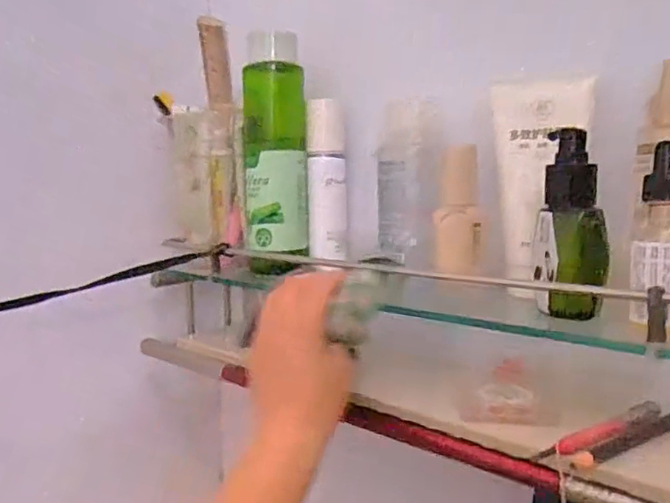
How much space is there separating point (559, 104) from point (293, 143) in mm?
239

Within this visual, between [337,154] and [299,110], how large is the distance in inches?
2.13

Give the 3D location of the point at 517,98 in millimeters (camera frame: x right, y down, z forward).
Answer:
(131, -110, 415)

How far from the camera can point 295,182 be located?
53.2cm

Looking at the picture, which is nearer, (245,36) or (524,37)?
(524,37)

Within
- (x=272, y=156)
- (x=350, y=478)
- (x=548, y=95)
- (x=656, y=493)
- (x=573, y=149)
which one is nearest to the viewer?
(x=656, y=493)

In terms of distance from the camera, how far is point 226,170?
22.14 inches

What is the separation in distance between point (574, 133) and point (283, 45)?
28.1 centimetres

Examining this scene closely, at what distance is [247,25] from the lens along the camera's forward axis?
0.52 metres

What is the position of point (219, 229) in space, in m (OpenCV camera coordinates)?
(-0.116, -0.022, 0.580)

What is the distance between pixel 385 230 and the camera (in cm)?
46.3

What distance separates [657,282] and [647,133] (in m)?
0.10

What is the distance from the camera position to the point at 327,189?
0.54 metres

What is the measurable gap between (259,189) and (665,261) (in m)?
0.33

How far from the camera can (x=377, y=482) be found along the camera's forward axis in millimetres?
631

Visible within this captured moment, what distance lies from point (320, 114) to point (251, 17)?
4.10 inches

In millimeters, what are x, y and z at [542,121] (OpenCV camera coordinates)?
(146, -91, 407)

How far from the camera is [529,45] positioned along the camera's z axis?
17.31 inches

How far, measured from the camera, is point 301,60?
52.5 centimetres

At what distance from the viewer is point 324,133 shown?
1.762 feet

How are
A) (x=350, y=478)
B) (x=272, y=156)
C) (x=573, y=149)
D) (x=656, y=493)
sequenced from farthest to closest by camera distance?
(x=350, y=478) > (x=272, y=156) > (x=573, y=149) > (x=656, y=493)

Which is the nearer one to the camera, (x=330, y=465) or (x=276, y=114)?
(x=276, y=114)

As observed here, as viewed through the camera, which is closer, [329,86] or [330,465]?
[329,86]
